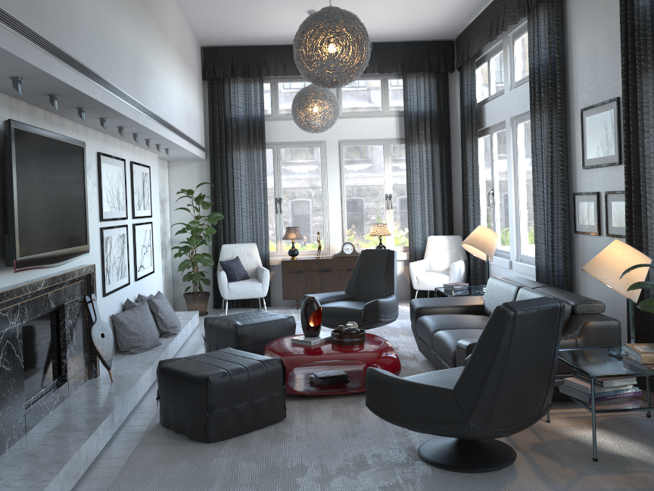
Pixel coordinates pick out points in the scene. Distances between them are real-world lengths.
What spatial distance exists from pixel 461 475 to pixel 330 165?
584cm

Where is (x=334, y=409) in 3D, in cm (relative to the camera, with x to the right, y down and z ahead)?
(5, 100, 417)

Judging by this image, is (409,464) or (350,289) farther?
(350,289)

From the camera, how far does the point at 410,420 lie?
123 inches

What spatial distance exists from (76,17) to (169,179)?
5.22 meters

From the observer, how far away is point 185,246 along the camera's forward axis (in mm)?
8012

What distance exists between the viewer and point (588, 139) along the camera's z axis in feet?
16.7

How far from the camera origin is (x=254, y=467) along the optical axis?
3323mm

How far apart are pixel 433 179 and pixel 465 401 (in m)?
5.82

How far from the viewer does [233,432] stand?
374 centimetres

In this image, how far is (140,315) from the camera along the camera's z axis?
5.45 meters

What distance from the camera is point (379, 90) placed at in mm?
8572

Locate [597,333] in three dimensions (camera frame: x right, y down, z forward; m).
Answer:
(1.57, 0.51, 3.95)

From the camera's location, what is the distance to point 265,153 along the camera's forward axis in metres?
8.38

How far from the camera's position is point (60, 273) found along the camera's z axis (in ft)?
12.9

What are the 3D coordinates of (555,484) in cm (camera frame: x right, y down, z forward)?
(100, 104, 301)

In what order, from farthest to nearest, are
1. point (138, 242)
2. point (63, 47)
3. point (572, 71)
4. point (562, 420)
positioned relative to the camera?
1. point (138, 242)
2. point (572, 71)
3. point (562, 420)
4. point (63, 47)

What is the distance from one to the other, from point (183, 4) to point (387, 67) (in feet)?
9.45

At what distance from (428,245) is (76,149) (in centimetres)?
523

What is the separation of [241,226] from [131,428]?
15.3ft

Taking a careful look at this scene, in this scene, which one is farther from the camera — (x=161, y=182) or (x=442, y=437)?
(x=161, y=182)

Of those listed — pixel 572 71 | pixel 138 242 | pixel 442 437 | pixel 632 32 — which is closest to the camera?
pixel 442 437

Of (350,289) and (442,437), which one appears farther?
(350,289)
